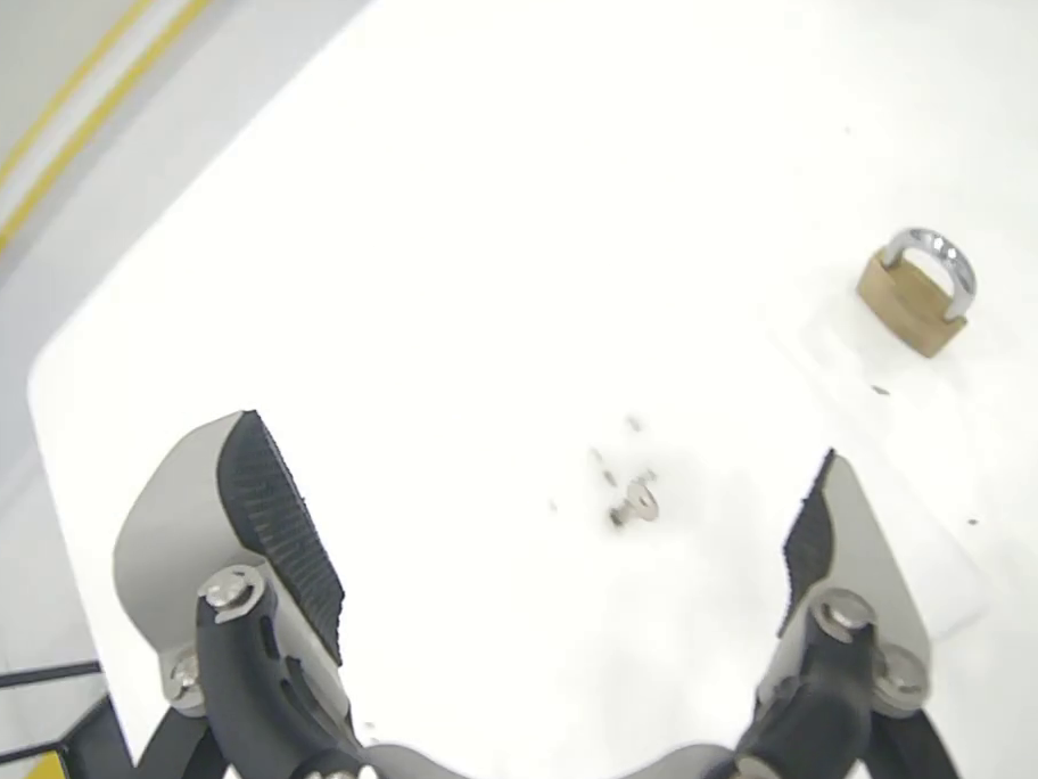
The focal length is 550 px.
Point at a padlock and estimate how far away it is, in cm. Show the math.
Pixel: (923, 316)
Edges: (883, 248), (962, 327)
Span in pixels = √((962 - 883)² + (327 - 248)²) = 112 px
Physical span ≈ 4.2 cm
Distance = focal length × physical span / span in pixels = 550 × 4.2 / 112 = 20.6 cm
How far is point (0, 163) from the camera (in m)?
1.54
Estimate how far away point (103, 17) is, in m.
1.44
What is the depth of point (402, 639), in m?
0.28
